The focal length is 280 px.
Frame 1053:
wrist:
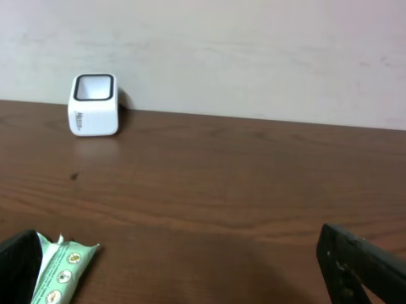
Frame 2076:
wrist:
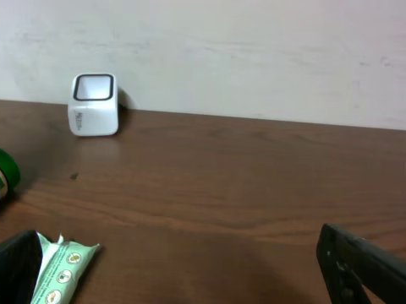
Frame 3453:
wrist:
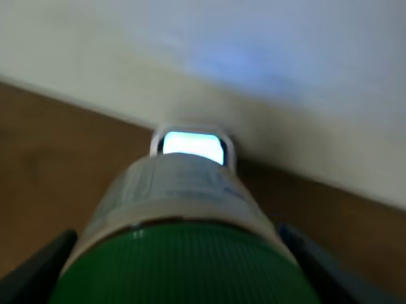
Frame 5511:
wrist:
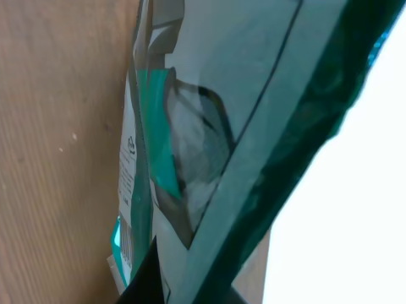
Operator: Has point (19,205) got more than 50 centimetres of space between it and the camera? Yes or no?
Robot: No.
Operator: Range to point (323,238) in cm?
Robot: 57.9
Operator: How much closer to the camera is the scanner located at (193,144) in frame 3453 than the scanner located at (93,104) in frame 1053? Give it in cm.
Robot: 16.6
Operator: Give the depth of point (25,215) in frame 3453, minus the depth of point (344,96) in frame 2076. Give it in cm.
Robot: -28.0
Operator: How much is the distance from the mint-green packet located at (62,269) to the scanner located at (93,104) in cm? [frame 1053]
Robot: 30.8
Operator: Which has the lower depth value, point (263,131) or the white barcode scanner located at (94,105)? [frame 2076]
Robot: white barcode scanner located at (94,105)
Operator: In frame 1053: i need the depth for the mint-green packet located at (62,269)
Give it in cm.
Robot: 22.9
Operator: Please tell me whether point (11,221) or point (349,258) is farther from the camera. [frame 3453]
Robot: point (349,258)
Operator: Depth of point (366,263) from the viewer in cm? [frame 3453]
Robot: 35.3
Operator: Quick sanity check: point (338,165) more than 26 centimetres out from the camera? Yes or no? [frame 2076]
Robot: Yes.
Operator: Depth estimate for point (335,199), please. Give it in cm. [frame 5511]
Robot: 53.6
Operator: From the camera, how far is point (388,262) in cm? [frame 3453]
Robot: 35.9
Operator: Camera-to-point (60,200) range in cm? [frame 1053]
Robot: 34.0
